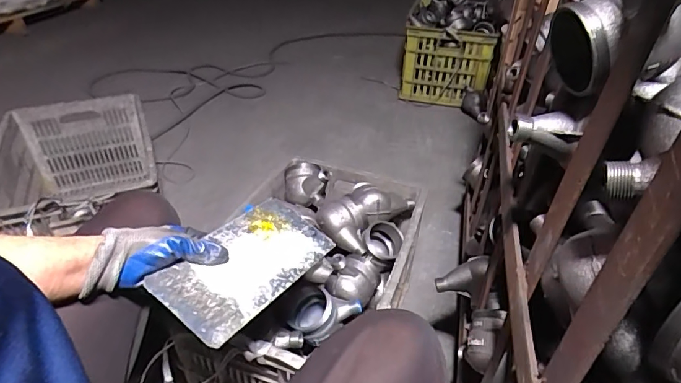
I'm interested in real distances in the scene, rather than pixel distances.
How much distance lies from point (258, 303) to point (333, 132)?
1.06m

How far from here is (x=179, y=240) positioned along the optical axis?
1.635 feet

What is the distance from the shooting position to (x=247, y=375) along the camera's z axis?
0.68 metres

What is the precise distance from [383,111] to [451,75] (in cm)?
32.0

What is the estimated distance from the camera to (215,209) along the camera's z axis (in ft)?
4.00

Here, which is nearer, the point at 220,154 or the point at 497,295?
the point at 497,295

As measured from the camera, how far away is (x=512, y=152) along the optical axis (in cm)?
66.5

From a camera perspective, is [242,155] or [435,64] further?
[435,64]

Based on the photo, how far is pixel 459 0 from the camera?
5.534 feet

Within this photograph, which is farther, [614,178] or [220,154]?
[220,154]

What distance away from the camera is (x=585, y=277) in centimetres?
31.5

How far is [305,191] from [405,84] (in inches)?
40.29

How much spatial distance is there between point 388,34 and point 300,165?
148.8 cm

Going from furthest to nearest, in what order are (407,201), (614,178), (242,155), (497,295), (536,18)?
1. (242,155)
2. (407,201)
3. (536,18)
4. (497,295)
5. (614,178)

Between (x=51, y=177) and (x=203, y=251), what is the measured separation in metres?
0.94

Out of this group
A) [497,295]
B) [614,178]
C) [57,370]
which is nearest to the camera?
[57,370]

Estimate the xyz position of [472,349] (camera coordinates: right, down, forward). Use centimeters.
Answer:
(18.0, 21.5, 60.6)

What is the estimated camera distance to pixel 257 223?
0.60 metres

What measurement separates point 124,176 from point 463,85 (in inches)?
47.73

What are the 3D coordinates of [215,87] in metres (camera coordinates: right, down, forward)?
(-0.505, -0.418, 1.785)

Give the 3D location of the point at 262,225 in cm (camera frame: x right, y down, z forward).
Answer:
(-10.7, 4.6, 60.8)

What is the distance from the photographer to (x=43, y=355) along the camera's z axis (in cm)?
23.4

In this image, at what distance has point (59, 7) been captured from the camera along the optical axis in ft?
7.84
